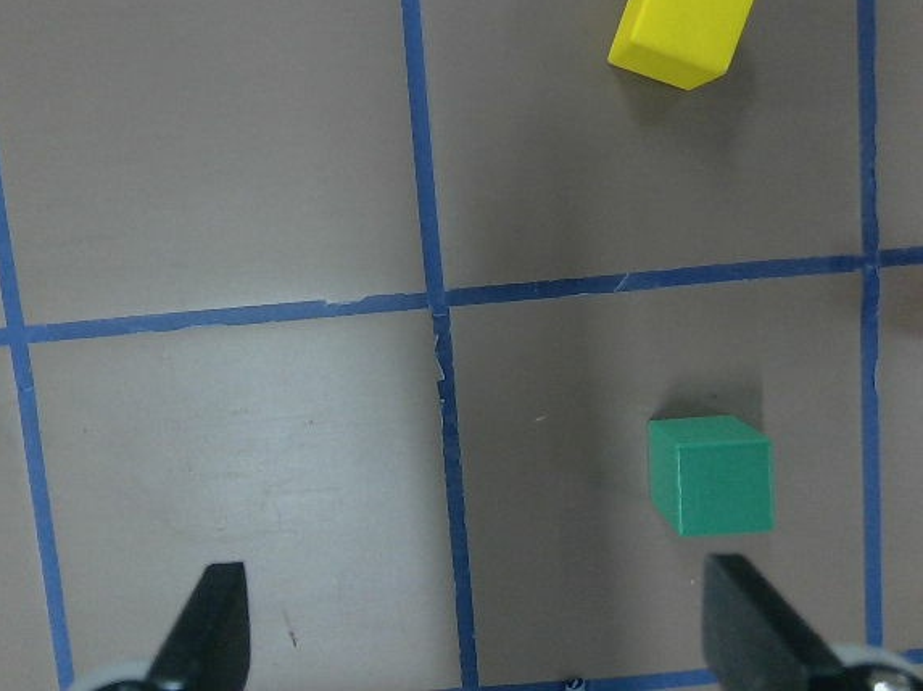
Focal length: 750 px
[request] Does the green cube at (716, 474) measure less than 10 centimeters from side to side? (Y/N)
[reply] Y
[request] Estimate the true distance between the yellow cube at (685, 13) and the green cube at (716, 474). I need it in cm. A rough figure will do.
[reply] Approx. 22 centimeters
